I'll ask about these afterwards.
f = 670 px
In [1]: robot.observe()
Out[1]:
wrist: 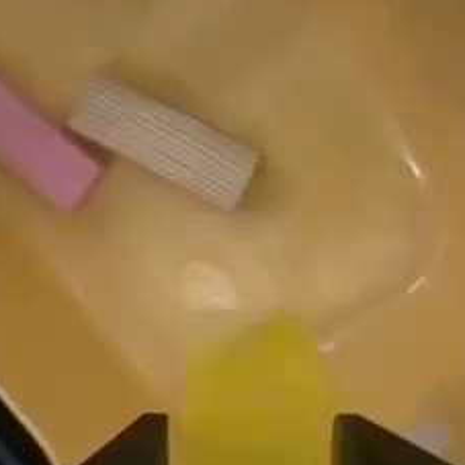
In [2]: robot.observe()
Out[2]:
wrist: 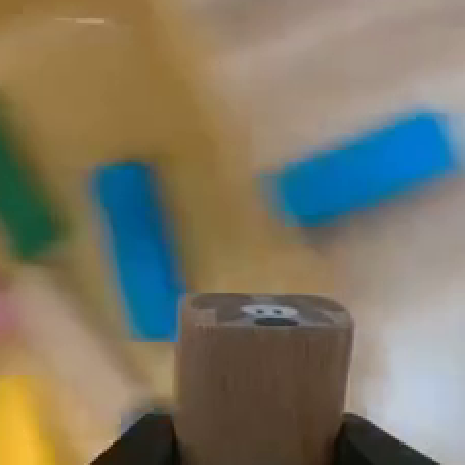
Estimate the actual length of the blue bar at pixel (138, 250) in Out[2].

7.8 cm

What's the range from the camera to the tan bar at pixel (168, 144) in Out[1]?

25.8 cm

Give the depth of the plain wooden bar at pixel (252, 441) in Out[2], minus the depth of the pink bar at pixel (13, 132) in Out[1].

-17.3 cm

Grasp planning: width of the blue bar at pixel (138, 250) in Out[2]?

2.7 cm

